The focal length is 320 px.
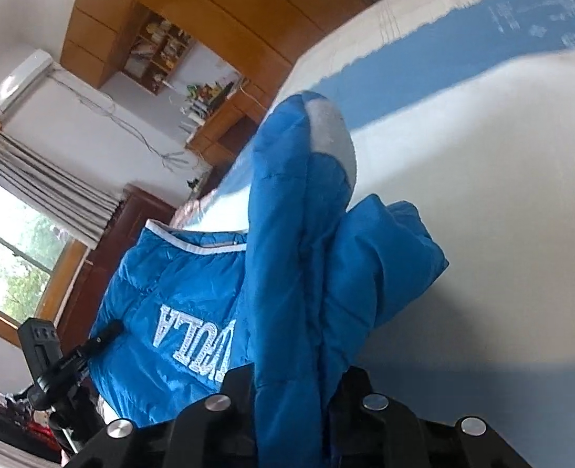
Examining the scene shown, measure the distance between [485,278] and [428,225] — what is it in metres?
0.083

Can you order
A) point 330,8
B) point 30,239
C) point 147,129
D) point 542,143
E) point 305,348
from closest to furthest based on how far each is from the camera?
point 305,348 < point 542,143 < point 330,8 < point 30,239 < point 147,129

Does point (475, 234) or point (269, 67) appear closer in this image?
point (475, 234)

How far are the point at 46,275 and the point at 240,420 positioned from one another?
298.3cm

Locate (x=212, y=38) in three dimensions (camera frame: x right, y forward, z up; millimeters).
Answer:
(-564, 2066, 1474)

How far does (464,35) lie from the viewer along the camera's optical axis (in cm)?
39.4

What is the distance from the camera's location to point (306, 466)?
0.069 metres

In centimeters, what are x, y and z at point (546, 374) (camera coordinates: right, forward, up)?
(15.5, 13.3, -8.1)

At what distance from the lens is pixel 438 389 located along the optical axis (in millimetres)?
186

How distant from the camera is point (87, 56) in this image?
89.75 inches

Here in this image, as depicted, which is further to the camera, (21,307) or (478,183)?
(21,307)

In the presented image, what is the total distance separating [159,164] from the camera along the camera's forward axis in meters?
2.955

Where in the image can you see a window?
(6, 262)

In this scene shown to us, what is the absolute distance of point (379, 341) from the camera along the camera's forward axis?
249 millimetres

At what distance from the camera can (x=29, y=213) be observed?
7.039ft

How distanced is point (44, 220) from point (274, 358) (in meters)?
3.007

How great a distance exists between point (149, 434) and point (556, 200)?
0.909ft

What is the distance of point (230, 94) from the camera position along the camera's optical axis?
2.638 meters
